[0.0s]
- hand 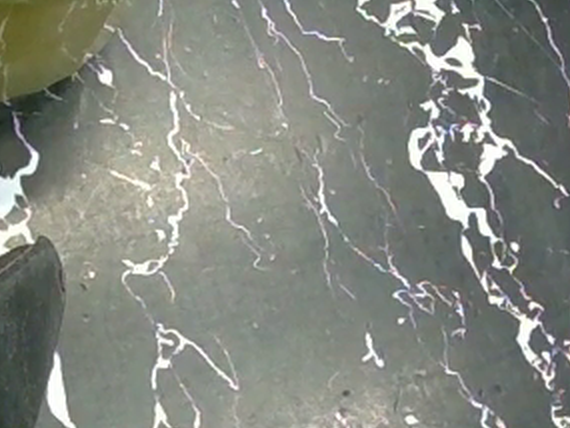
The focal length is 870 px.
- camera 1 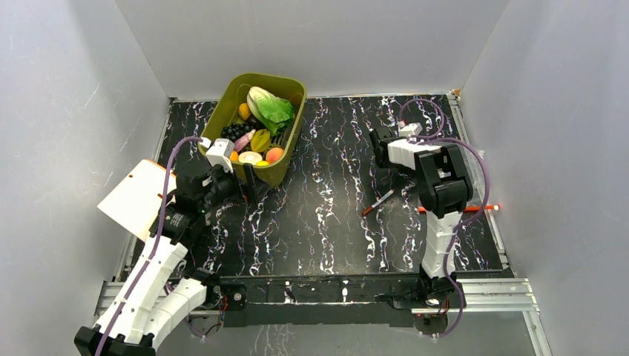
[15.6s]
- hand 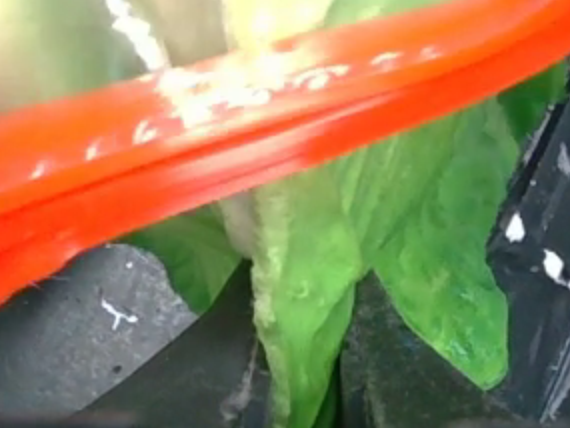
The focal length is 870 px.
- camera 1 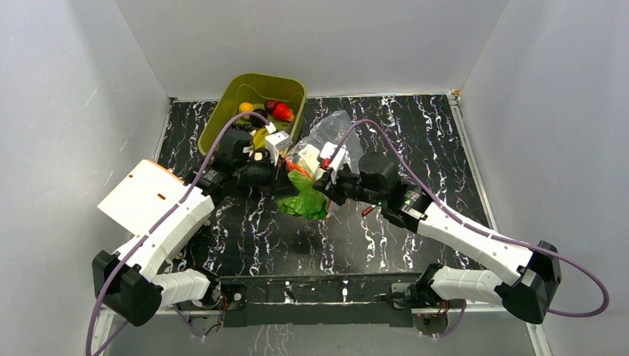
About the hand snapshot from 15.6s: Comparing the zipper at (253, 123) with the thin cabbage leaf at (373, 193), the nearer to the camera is the zipper.
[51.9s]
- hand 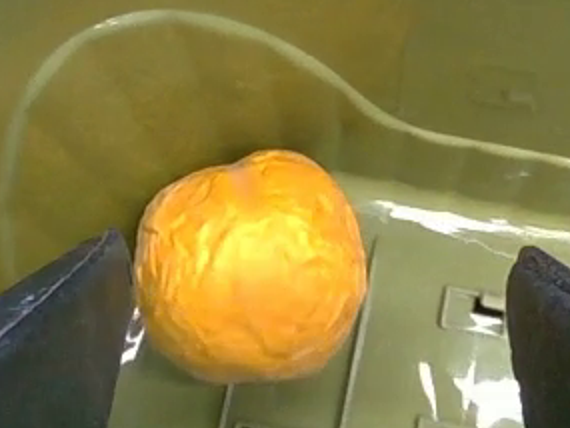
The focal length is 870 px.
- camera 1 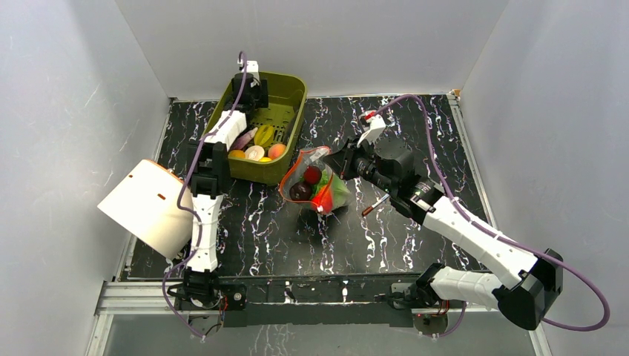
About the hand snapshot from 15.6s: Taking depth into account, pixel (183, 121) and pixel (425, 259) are 83 mm apart.
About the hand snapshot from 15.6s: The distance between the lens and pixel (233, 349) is 99 mm.
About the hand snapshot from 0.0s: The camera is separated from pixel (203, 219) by 365 mm.
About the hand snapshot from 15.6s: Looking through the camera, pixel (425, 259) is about 158 mm away.
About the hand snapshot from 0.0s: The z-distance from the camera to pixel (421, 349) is 389 mm.
